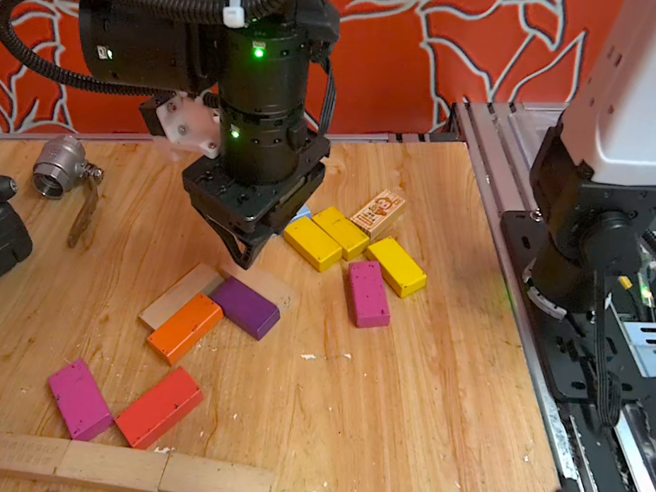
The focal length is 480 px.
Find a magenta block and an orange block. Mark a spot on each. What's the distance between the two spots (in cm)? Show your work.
Magenta block: pixel (370, 311), depth ~ 41.7 cm
Orange block: pixel (191, 323), depth ~ 41.6 cm
Offset in the image plane ~ 15.7 cm
Depth offset = 41.7 - 41.6 = 0.1 cm
Total distance = sqrt(offset in the image plane**2 + depth offset**2) = sqrt(15.7**2 + 0.1**2) = 15.7 cm
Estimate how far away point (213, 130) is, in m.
0.339
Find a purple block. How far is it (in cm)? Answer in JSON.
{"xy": [248, 308], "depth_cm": 42.4}
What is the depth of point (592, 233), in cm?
33.5
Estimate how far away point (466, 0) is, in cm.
57.8
